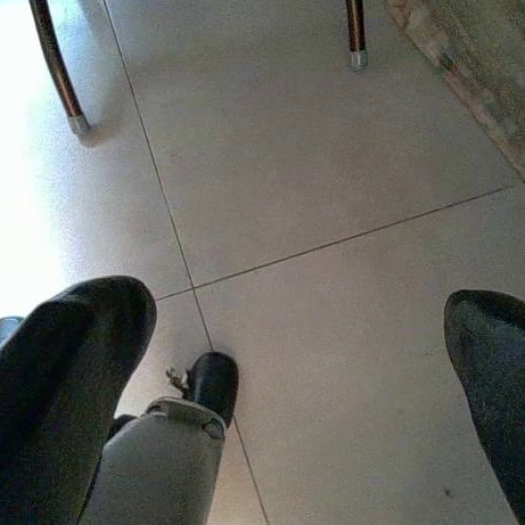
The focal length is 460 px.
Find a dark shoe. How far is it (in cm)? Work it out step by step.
Position in the image: (214, 372)
Endpoints: (187, 382), (236, 392)
Size in pixels = √((236 − 187)² + (392 − 382)²) = 50 px
Physical size ≈ 6.4 cm
Depth = focal length × physical size ÷ size in pixels = 460 × 6.4 ÷ 50 = 58.9 cm
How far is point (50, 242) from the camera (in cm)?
63.1
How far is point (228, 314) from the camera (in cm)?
62.2
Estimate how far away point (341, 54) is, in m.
0.689
